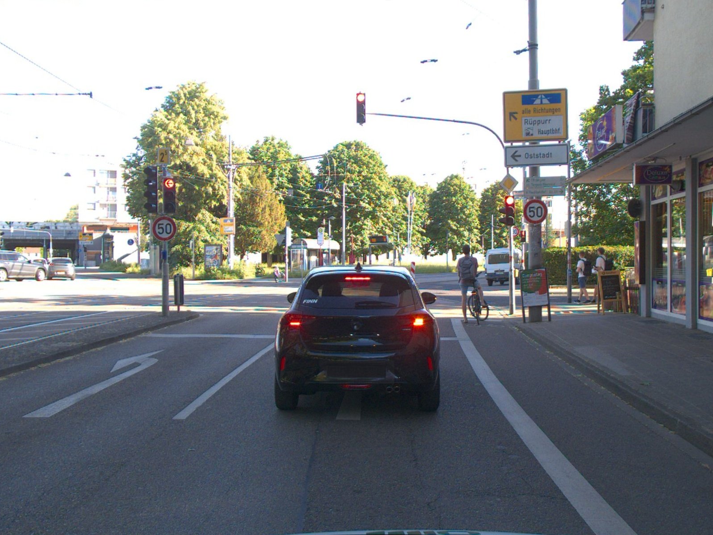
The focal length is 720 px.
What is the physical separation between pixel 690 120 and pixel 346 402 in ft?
21.1

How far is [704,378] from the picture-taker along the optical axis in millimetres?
8188

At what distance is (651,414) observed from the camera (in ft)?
23.6

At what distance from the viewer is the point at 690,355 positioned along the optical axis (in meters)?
9.89

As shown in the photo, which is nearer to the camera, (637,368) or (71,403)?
(71,403)

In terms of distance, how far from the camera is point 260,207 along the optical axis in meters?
62.6

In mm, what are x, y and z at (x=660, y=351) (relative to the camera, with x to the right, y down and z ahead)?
(4477, 1187, 10439)

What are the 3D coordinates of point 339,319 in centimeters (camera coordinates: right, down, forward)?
(-16, 48, 695)

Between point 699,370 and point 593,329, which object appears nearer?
point 699,370

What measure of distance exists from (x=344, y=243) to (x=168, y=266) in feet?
62.5

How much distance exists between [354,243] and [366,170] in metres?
7.33

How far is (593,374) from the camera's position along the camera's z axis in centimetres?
951

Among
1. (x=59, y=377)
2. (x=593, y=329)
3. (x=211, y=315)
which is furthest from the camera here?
(x=211, y=315)

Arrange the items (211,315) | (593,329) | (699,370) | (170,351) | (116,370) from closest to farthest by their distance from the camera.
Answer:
(699,370) → (116,370) → (170,351) → (593,329) → (211,315)

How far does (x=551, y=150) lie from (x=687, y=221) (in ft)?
14.3

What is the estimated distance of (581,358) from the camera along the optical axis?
10302 mm

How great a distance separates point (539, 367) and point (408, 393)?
11.7 feet

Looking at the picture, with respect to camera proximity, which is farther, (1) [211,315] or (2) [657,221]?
(1) [211,315]

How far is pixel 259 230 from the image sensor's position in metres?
63.0

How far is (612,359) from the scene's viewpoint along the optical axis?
9.90 metres

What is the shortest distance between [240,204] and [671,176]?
52254mm

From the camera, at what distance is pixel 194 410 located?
24.1 ft

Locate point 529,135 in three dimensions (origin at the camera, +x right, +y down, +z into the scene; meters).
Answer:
(4.20, -3.05, 17.36)
